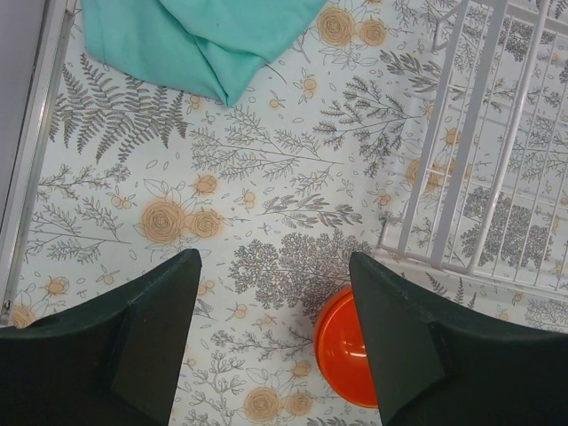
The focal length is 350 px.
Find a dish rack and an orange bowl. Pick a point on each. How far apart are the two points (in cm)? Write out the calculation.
Dish rack: pixel (511, 188), depth ≈ 39.8 cm
Orange bowl: pixel (338, 337), depth ≈ 32.2 cm
Gap across the image ≈ 25.9 cm
Depth gap = 39.8 - 32.2 = 7.6 cm
Straight-line distance = sqrt(gap across the image^2 + depth gap^2) = sqrt(25.9^2 + 7.6^2) = 27.0 cm
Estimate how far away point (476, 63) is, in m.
0.375
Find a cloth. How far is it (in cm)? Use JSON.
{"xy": [204, 48], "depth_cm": 31.5}
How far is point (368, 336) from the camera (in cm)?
12.0
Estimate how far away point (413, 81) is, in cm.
37.2
